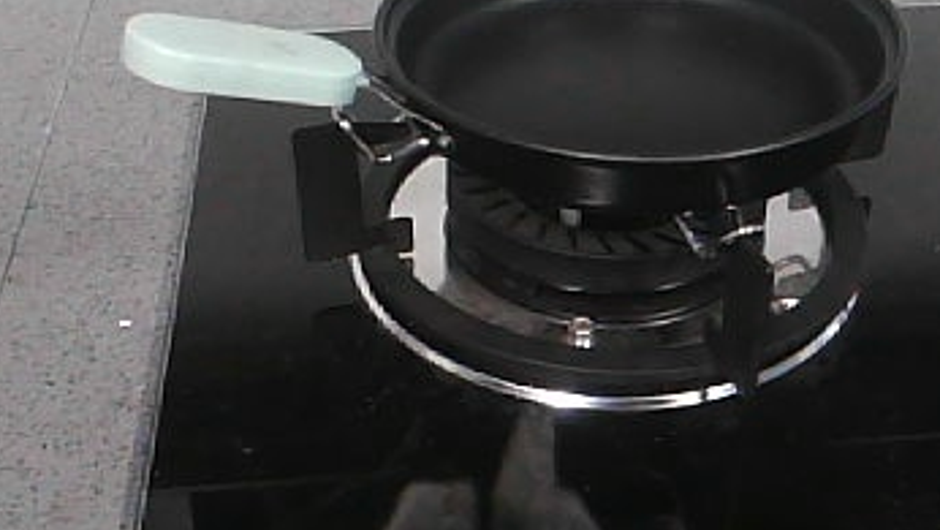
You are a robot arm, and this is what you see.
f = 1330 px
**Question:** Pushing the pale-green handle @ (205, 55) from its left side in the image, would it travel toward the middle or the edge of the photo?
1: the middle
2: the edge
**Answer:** 1

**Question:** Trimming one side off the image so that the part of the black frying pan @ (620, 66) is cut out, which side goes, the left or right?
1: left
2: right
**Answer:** 2

